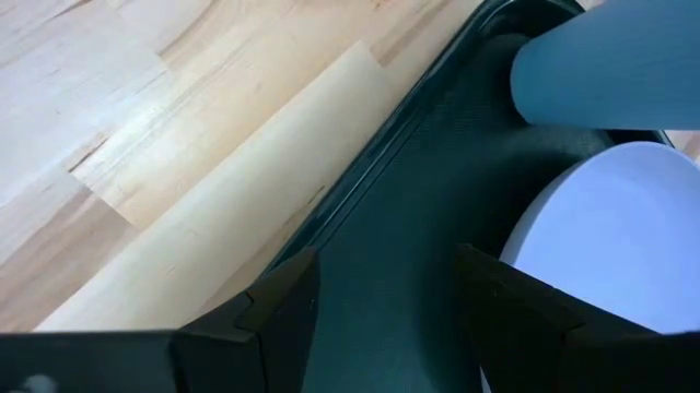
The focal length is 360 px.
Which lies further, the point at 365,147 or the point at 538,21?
the point at 538,21

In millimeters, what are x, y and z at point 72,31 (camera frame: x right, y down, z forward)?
(-121, -73, 151)

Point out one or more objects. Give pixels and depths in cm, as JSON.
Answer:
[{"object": "tray floor", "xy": [382, 285], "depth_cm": 20.4}]

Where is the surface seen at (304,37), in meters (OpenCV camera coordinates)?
(-0.026, -0.086, 0.187)

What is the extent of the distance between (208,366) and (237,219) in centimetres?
14.3

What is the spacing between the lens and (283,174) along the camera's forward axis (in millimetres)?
185

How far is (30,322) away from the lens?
0.492 feet

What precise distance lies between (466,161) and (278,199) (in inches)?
4.68

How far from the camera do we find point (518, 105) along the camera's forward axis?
0.230 metres

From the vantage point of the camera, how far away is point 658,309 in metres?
0.290

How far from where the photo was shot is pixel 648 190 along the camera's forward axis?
0.269 meters

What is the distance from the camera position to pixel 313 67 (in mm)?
189

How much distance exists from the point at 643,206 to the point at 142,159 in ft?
1.130

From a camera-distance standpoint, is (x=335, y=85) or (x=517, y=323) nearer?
(x=517, y=323)

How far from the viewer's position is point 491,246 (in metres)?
0.232

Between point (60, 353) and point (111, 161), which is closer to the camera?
point (60, 353)

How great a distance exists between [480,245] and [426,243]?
41 millimetres

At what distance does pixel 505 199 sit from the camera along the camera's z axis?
0.234 meters
